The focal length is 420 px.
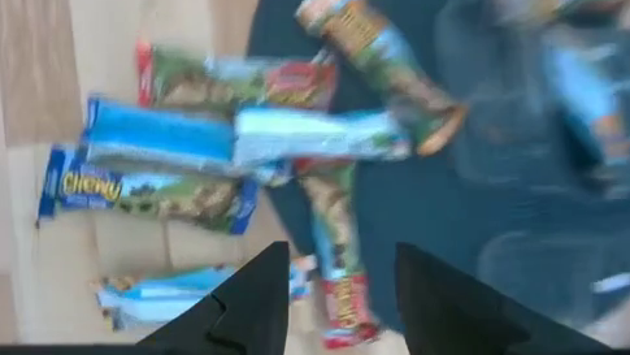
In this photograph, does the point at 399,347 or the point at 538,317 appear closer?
the point at 538,317

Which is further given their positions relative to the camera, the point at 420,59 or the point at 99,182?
the point at 420,59

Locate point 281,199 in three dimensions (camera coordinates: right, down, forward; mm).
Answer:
(-23, 15, 285)

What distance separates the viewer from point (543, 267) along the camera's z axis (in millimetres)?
320

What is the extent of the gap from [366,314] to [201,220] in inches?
4.70

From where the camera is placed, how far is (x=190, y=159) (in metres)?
0.256

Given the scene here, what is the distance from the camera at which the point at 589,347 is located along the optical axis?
58 millimetres

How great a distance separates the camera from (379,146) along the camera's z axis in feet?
0.921

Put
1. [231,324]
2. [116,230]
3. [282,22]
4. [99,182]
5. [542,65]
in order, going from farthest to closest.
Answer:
[542,65], [282,22], [116,230], [99,182], [231,324]

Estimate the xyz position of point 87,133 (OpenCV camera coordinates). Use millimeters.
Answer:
(-140, -27, 255)

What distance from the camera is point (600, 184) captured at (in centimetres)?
33.4

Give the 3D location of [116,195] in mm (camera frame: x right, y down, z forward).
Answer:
(-117, 11, 244)

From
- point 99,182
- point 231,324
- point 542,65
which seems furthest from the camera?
point 542,65

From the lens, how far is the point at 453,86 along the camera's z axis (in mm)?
314

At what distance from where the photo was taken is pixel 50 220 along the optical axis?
25.7 centimetres

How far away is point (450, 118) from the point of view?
0.290 metres

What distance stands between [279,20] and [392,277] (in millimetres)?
196

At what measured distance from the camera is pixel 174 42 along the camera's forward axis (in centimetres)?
28.0

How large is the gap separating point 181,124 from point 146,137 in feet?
0.073

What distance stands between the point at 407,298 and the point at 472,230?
0.776 ft

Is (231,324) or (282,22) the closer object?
(231,324)

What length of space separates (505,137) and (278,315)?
28.4cm

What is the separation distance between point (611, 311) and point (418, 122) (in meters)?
0.217
